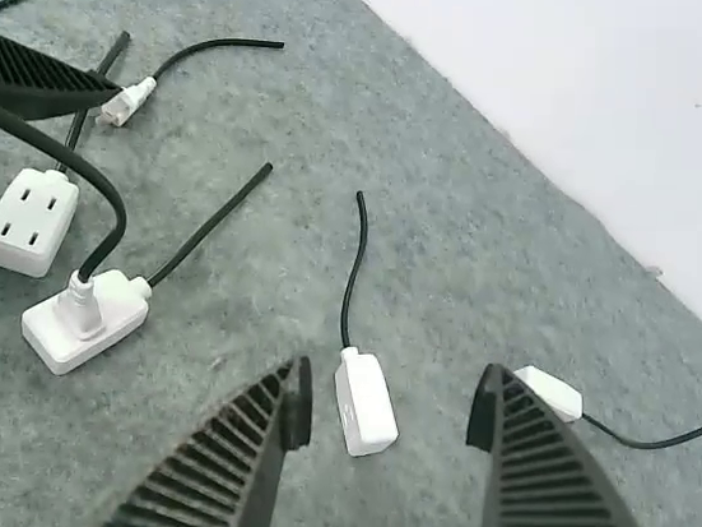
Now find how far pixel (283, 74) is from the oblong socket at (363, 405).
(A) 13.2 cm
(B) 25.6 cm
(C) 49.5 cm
B
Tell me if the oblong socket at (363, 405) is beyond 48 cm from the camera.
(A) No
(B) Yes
A
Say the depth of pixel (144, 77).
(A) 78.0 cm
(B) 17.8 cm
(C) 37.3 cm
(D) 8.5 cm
C
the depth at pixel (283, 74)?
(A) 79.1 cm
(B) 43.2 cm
B
